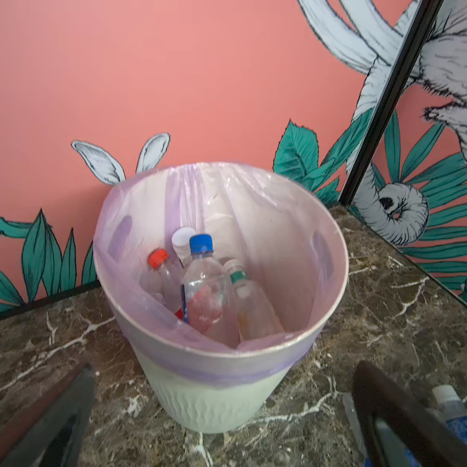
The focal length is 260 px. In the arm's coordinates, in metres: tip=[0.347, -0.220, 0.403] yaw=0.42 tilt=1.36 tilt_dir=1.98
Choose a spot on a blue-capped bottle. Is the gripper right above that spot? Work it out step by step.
Blue-capped bottle: at (206, 283)
Spot straight below the gripper: below the image
Offset right in the image ≈ -0.005 m
Offset up in the image ≈ 0.175 m
Image right, in the arm's axes = (cos(yaw), sin(yaw)) = (cos(0.42), sin(0.42)) = (0.913, 0.408)
Image up, in the arm's axes = (-sin(yaw), cos(yaw)) = (-0.408, 0.913)
Move = offset right * image right + offset up * image up = -0.005 * (0.913, 0.408) + 0.175 * (-0.408, 0.913) = (-0.076, 0.158) m
New position = tip + move = (0.347, -0.220) + (-0.076, 0.158) = (0.271, -0.062) m
Distance to move = sqrt((-0.076)^2 + 0.158^2) = 0.175 m
Lined up (within 0.02 m)? 0.175 >= 0.02, so no
